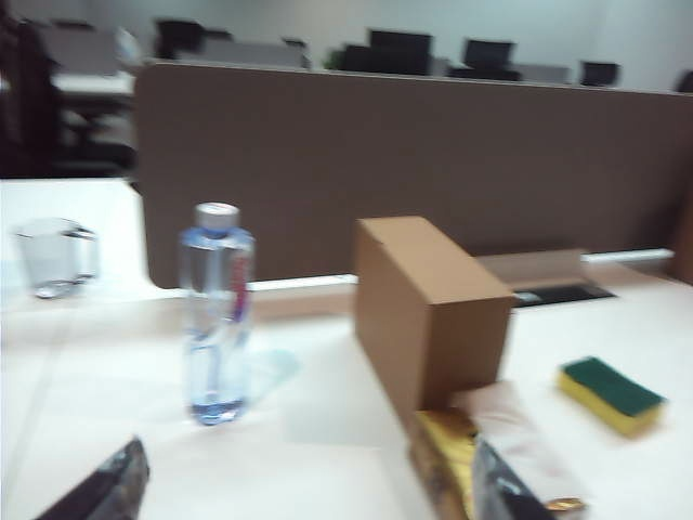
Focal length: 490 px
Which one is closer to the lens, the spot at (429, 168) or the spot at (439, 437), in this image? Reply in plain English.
Closer: the spot at (439, 437)
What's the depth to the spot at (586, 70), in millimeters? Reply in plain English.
About 3434 mm.
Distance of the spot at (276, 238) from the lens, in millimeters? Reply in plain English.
Close to 767 mm.
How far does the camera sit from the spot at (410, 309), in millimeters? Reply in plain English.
489 mm from the camera.
